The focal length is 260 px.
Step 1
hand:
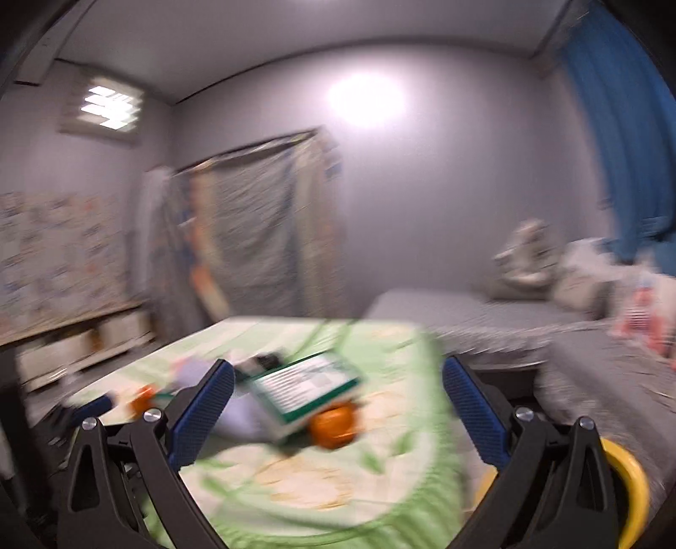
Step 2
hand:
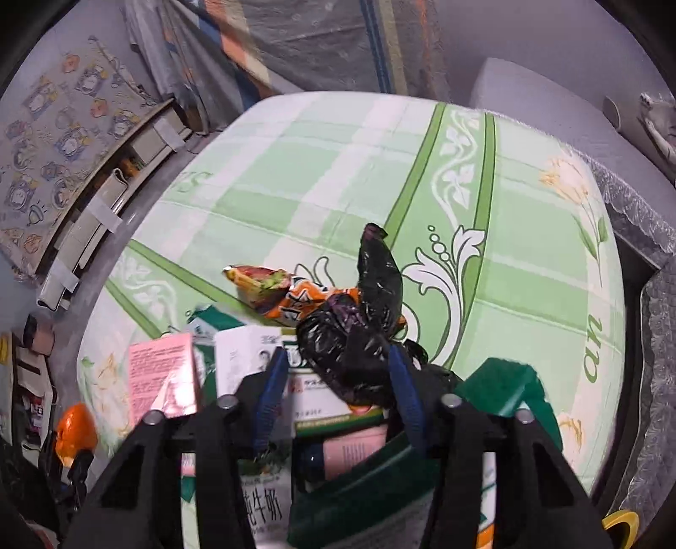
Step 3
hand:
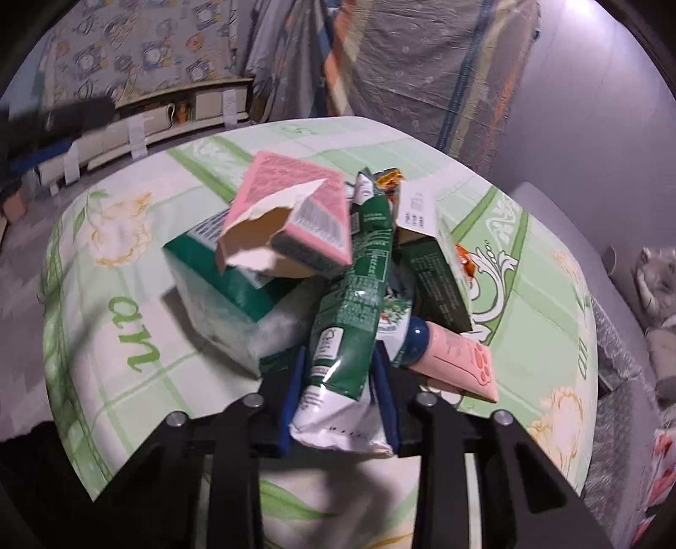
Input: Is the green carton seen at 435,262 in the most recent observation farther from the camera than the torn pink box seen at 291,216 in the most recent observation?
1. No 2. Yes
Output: 2
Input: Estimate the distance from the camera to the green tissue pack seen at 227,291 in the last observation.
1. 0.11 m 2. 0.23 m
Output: 1
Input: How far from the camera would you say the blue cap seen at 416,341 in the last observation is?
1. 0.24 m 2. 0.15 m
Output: 2
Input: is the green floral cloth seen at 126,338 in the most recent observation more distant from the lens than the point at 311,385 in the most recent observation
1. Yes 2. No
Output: 1
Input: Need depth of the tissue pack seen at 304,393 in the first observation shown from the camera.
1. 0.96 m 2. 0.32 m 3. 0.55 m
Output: 2
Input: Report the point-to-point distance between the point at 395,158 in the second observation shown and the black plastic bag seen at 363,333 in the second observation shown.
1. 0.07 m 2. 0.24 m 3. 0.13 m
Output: 2
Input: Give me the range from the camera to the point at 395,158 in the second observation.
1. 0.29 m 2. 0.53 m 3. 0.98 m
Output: 1
